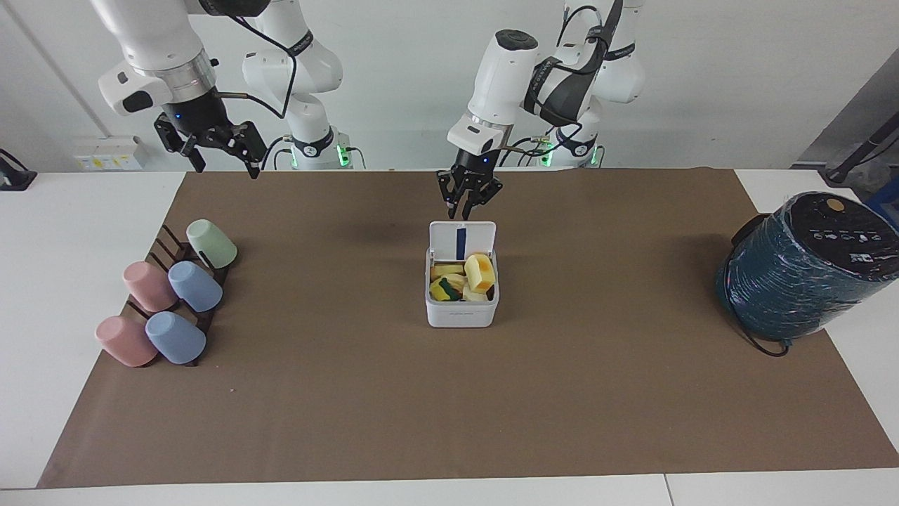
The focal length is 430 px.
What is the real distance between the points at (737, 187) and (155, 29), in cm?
137.1
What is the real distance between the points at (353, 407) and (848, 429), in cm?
97.6
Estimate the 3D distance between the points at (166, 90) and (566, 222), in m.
0.905
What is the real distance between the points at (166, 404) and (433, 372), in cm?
52.7
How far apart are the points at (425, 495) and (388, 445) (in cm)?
11.0
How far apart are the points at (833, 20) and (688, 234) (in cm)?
122.1
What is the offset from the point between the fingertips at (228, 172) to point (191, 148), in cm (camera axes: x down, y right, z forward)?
-2.4, -2.4, -6.3
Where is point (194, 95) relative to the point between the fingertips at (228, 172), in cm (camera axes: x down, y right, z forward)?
-6.8, 3.9, -16.1
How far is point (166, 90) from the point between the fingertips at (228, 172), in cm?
19.7
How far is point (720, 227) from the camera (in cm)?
114.1
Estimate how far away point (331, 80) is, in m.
1.117
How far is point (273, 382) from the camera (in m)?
0.876
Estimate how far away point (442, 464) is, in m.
0.793
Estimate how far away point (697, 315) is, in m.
0.987
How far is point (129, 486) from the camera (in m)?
0.763
